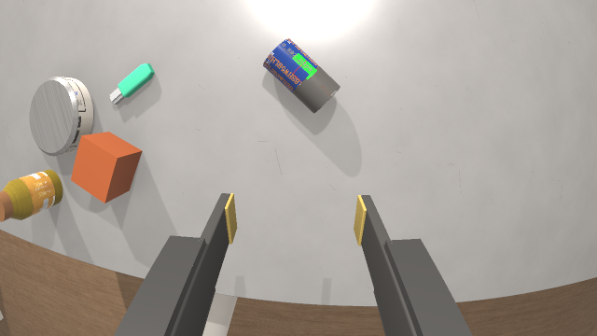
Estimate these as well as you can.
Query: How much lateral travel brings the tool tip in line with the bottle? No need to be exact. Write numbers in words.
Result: Two hundred eighty-five millimetres to the left.
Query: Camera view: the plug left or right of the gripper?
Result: Left.
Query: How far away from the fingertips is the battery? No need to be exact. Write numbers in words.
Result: One hundred seventeen millimetres.
